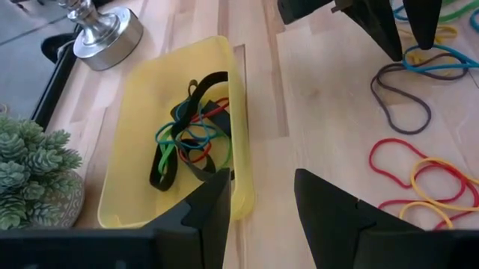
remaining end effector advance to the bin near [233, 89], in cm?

13.3 cm forward.

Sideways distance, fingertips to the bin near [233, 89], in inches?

It's 0.7 in left.

